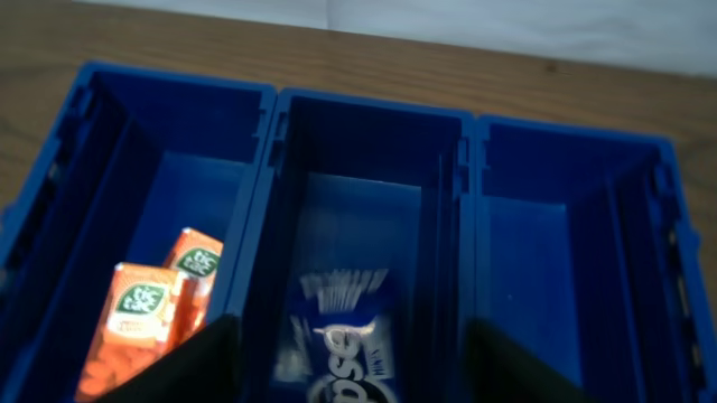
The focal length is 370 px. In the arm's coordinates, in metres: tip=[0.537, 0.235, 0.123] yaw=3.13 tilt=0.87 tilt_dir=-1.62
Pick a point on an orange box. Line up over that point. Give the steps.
Orange box: pixel (193, 259)
Spot straight below the gripper: (349, 332)
Gap right in the image ~ -0.086 m
Gap up in the image ~ 0.036 m
Image right, in the arm's axes = (cos(yaw), sin(yaw)) = (cos(3.13), sin(3.13)) = (-1.000, 0.012)
Image up, in the arm's axes = (-sin(yaw), cos(yaw)) = (-0.012, -1.000)
Move = gap right * image right + gap up * image up = -0.086 * (-1.000, 0.012) + 0.036 * (-0.012, -1.000) = (0.086, -0.037) m
Goal = tip + move = (0.537, 0.235) + (0.086, -0.037) = (0.623, 0.198) m
Distance to move = sqrt(0.086**2 + (-0.037)**2) = 0.094 m
Already lined up (within 0.02 m)? 0.094 >= 0.02, so no
